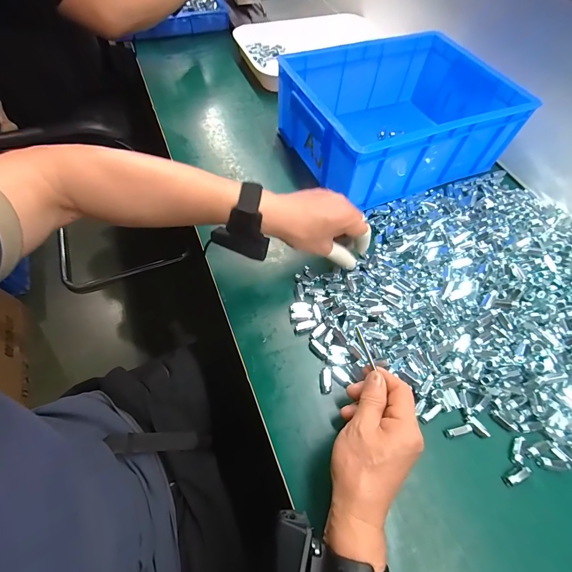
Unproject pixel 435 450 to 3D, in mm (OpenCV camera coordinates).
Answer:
(162, 178, 341)

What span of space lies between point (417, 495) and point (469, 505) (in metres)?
0.056

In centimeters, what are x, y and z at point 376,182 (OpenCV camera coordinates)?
(14.0, -15.9, 48.4)

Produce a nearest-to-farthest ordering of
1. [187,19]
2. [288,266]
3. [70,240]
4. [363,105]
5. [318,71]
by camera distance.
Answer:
1. [288,266]
2. [318,71]
3. [363,105]
4. [187,19]
5. [70,240]

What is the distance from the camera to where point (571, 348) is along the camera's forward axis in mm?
373

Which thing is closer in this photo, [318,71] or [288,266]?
[288,266]

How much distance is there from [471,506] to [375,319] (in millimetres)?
211

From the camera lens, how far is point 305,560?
25.5cm

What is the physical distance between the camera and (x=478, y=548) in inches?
11.92

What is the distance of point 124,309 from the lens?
124.6 centimetres

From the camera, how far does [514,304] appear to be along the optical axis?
0.386 m

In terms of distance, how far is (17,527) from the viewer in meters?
0.216

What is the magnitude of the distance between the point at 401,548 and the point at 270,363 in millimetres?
216

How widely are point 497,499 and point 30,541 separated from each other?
421 mm

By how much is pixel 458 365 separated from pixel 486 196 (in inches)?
12.16

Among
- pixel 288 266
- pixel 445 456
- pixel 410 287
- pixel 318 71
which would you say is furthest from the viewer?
pixel 318 71

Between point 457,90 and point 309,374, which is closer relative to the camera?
point 309,374

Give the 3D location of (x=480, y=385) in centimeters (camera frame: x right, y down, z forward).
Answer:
(22.3, 11.4, 36.1)

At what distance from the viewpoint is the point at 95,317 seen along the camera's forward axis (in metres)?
1.215

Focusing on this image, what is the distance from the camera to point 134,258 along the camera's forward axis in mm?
1286

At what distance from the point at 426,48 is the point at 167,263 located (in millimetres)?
1094

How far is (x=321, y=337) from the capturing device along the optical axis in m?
0.393

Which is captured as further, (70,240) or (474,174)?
(70,240)
